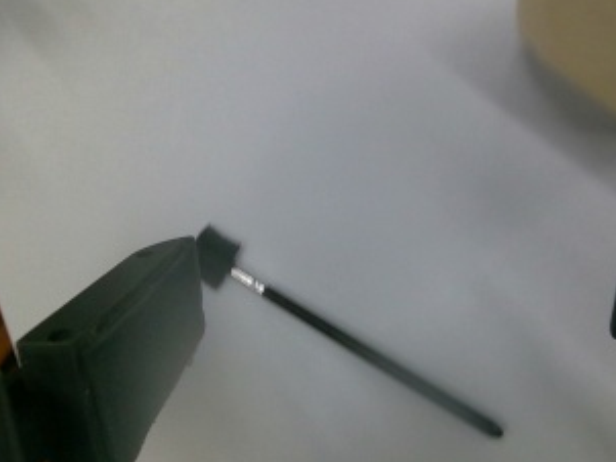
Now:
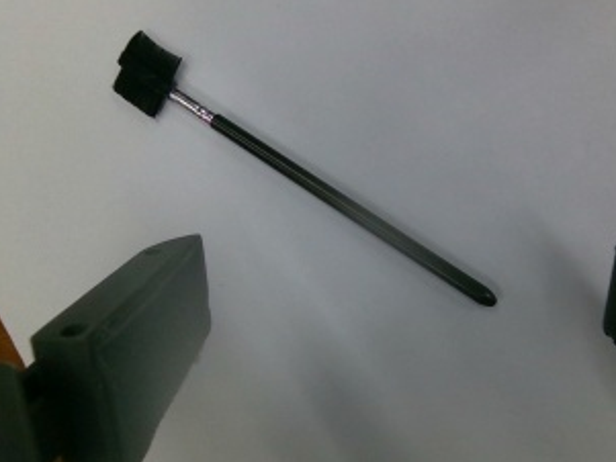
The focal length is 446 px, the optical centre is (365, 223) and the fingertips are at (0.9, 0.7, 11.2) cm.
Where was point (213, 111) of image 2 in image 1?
[264, 281]
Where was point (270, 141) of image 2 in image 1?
[310, 305]
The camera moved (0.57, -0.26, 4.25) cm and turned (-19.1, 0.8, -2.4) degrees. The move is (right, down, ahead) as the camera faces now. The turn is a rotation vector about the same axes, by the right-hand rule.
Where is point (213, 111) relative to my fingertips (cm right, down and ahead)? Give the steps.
Same point in image 1: (264, 281)
Lens distortion: small
With the camera's turn undone = (264, 281) rotated by (19.1, -0.8, 2.4) degrees = (257, 126)
Disparity in x = 257 − 213 = 44 px
Pixels from centre = 257 − 365 = -108 px
Depth = (focal length × move right − pixels from centre × move ahead) / disparity = (446 × 0.57 − (-108) × 4.25) / 44 = (254.22 − (-459)) / 44 = 713.22 / 44 = 16.2 cm
Right of the camera = (x − centre x) × depth / focal length = (213 − 365) × 16.2 / 446 = -5.5 cm
Down from the camera = (y − centre y) × depth / focal length = (111 − 223) × 16.2 / 446 = -4.1 cm
From the fingertips = (right, down, depth) − fingertips = (-5.5, -4.1, 16.2) − (0.9, 0.7, 11.2) = (-6.4, -4.8, 5.0) cm
Between the fingers? no
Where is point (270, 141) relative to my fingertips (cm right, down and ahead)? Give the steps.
Same point in image 1: (310, 305)
Lens distortion: small
With the camera's turn undone = (310, 305) rotated by (19.1, -0.8, 2.4) degrees = (304, 152)
Disparity in x = 304 − 270 = 34 px
Pixels from centre = 304 − 365 = -61 px
Depth = (focal length × move right − pixels from centre × move ahead) / disparity = (446 × 0.57 − (-61) × 4.25) / 34 = (254.22 − (-259.25)) / 34 = 513.47 / 34 = 15.1 cm
Right of the camera = (x − centre x) × depth / focal length = (270 − 365) × 15.1 / 446 = -3.2 cm
Down from the camera = (y − centre y) × depth / focal length = (141 − 223) × 15.1 / 446 = -2.8 cm
From the fingertips = (right, down, depth) − fingertips = (-3.2, -2.8, 15.1) − (0.9, 0.7, 11.2) = (-4.1, -3.5, 3.9) cm
Between the fingers? no
